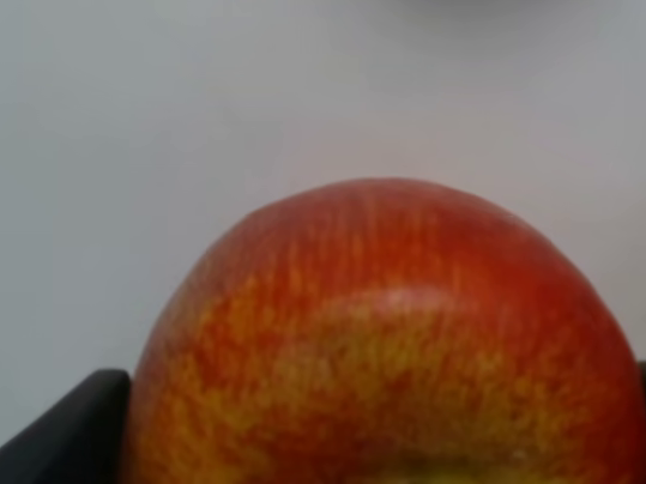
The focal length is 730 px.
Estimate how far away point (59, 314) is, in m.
0.152
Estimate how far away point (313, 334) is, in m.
0.086
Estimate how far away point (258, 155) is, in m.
0.146
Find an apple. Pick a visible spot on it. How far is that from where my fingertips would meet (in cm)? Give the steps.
Where the fingertips would meet: pixel (377, 380), depth ≈ 12.0 cm
Apple: pixel (390, 342), depth ≈ 8.6 cm
Ahead = object depth - fingertip depth = 8.6 - 12.0 = -3.4 cm
Right of the fingertips ≈ 0.1 cm
Down from the fingertips ≈ -1.3 cm
Distance = √(ahead² + right² + down²) = √((-3.4)² + 0.1² + (-1.3)²) = 3.6 cm
